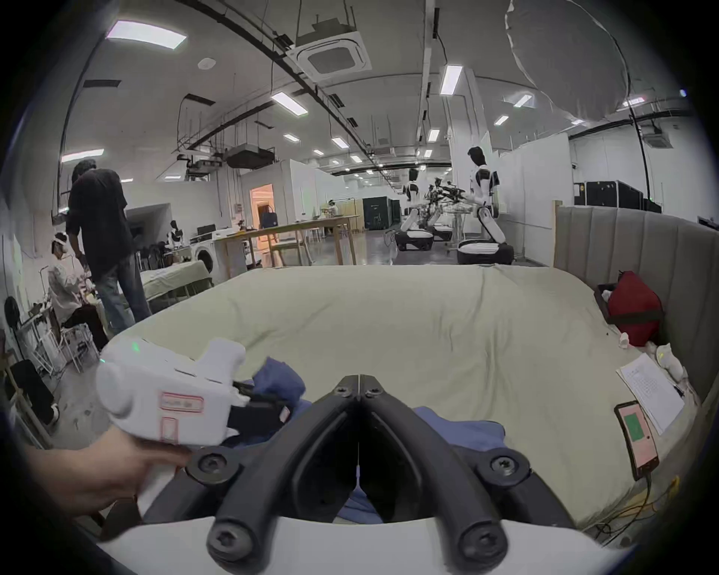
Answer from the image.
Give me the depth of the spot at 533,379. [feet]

0.9

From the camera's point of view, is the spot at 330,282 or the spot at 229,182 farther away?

spot at 229,182

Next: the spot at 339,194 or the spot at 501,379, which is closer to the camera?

spot at 501,379

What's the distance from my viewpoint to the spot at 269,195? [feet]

22.9

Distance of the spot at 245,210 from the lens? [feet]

23.7

